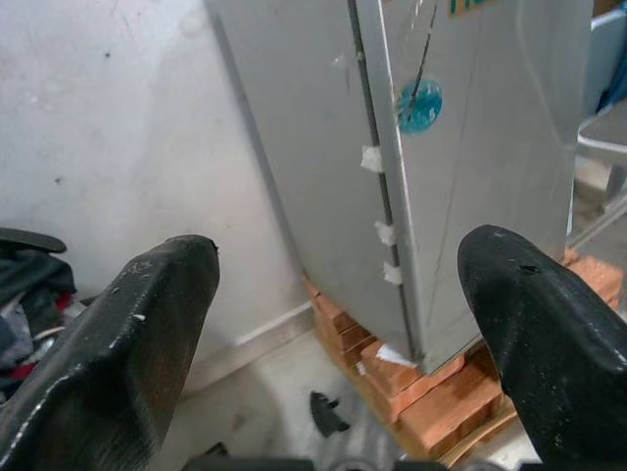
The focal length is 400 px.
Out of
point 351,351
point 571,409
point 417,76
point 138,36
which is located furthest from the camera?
point 351,351

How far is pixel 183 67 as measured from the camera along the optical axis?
31.80 inches

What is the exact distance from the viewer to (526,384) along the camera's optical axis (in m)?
0.074

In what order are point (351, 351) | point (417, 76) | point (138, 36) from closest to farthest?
point (417, 76)
point (138, 36)
point (351, 351)

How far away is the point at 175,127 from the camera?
839 millimetres

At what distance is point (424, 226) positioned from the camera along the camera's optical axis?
0.577 metres

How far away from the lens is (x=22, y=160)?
738 millimetres

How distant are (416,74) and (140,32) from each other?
0.562 meters

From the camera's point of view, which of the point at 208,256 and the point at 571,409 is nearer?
the point at 571,409

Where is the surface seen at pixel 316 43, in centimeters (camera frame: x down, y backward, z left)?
(-24.8, -52.1, -0.5)

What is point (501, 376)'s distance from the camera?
0.276 feet

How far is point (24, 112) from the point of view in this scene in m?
0.714

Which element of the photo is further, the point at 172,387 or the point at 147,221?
the point at 147,221

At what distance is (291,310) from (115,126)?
0.653 metres

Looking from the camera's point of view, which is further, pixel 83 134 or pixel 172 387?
pixel 83 134

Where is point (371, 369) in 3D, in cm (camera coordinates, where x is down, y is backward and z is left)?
(28.3, -83.7, -12.2)

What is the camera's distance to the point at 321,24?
495 mm

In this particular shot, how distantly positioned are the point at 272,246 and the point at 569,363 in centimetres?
99.2

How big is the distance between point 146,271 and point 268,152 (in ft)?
2.656

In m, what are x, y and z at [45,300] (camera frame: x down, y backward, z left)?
(0.107, -0.644, 0.431)

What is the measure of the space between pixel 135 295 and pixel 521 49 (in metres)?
0.649

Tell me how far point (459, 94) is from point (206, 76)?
0.537 meters

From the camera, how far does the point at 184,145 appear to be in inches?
33.87
